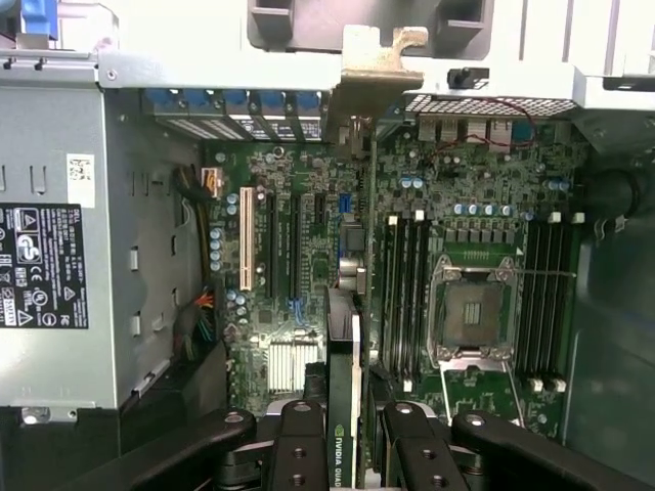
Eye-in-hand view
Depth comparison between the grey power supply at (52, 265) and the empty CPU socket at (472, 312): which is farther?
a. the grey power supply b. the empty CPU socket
b. the empty CPU socket
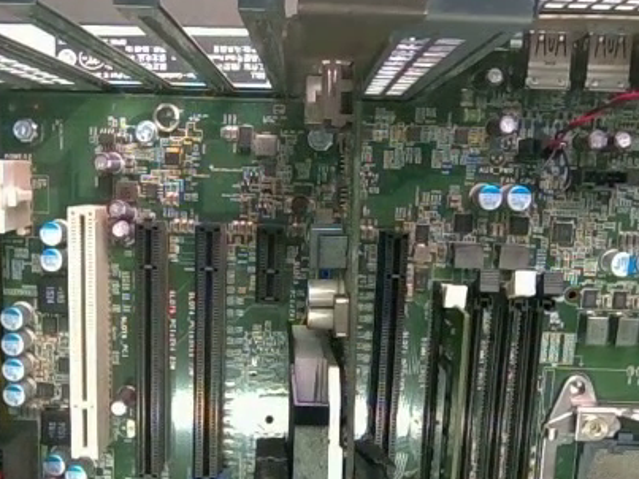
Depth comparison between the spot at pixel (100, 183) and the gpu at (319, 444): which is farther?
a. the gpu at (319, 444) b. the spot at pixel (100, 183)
b. the spot at pixel (100, 183)
